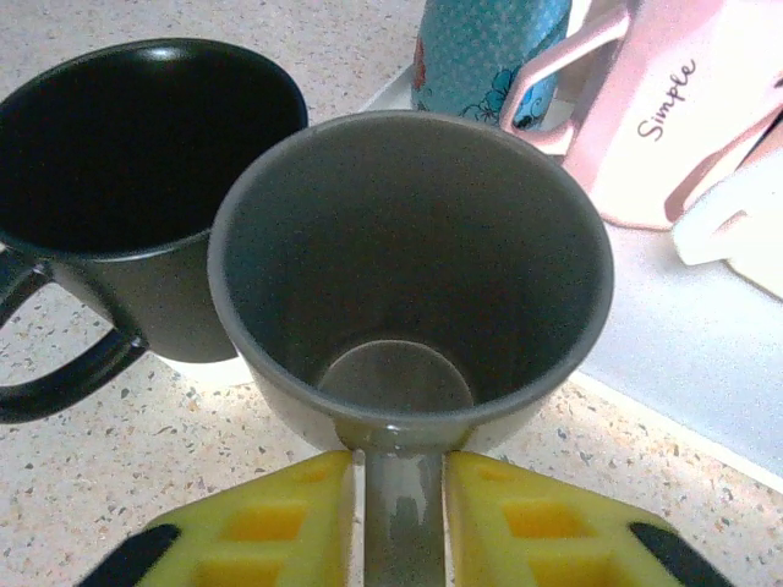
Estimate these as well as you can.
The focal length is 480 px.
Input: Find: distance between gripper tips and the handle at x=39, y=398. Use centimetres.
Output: around 11.6 centimetres
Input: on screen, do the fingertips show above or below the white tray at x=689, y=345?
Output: below
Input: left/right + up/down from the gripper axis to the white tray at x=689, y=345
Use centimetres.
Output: 12.9 centimetres right, 3.9 centimetres down
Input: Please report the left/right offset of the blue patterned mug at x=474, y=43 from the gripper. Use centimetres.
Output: 3.6 centimetres right
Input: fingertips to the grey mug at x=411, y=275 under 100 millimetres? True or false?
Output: true
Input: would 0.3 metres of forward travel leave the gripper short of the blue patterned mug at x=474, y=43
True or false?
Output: false
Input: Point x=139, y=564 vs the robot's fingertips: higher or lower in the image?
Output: lower
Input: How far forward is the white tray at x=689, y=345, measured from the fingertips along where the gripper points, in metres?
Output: around 0.111 metres
